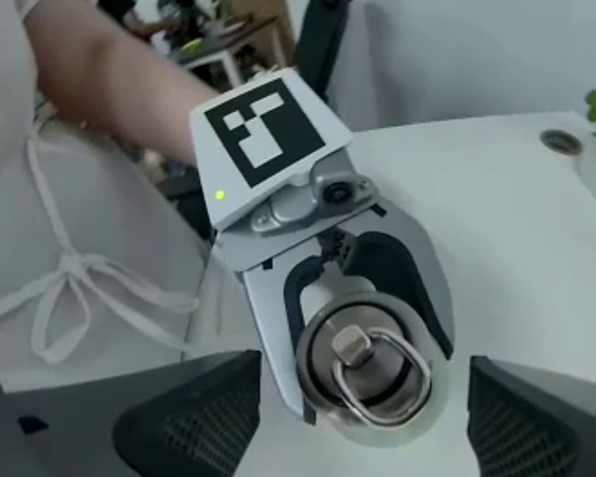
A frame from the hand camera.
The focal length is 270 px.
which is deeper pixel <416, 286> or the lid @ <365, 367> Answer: Pixel <416, 286>
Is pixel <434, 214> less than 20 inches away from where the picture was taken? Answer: Yes
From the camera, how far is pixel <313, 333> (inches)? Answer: 4.2 inches
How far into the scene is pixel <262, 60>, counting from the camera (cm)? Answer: 289.4 centimeters
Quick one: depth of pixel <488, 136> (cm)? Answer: 33.1 centimeters
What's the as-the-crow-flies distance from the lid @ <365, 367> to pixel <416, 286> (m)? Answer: 0.085 meters
